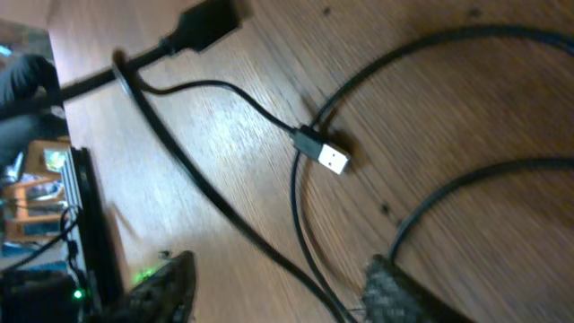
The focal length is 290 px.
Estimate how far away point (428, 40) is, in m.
0.122
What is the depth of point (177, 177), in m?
0.253
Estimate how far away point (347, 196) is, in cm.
14.6
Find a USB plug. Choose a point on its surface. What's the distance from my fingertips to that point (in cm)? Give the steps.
Where the fingertips would meet: at (283, 267), depth: about 9.5 cm
USB plug: at (311, 144), depth: about 15.0 cm
Forward = object depth - fingertip depth = 15.0 - 9.5 = 5.5 cm
Right of the fingertips: about 1.4 cm
Down from the fingertips: about -4.3 cm
Total distance = sqrt(forward^2 + right^2 + down^2) = sqrt(5.5^2 + 1.4^2 + (-4.3)^2) = 7.1 cm
